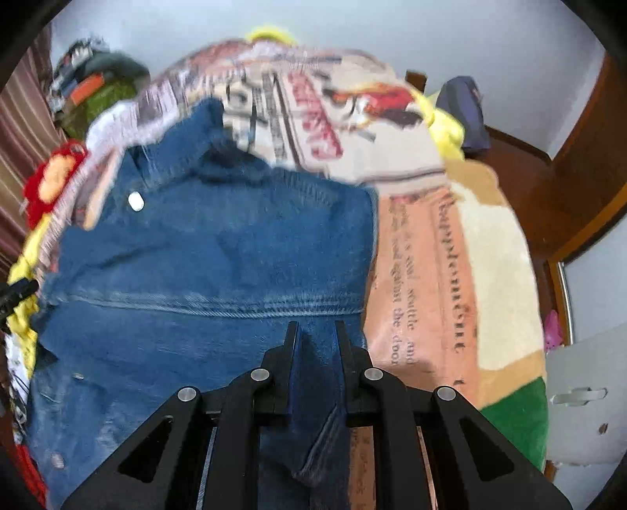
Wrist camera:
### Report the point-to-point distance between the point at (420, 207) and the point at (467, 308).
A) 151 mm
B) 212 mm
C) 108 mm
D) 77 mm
C

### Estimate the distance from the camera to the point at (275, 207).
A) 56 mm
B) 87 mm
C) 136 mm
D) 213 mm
D

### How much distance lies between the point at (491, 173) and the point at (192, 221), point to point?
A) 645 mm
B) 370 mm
B

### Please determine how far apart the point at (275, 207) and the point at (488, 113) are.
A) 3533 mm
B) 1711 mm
B

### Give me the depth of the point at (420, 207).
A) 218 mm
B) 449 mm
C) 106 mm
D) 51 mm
A

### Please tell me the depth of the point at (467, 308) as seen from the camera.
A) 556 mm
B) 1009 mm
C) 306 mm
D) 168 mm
D

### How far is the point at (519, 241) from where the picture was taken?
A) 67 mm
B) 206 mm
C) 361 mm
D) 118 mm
B

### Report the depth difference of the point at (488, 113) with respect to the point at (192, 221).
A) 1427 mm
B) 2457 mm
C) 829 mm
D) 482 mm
C

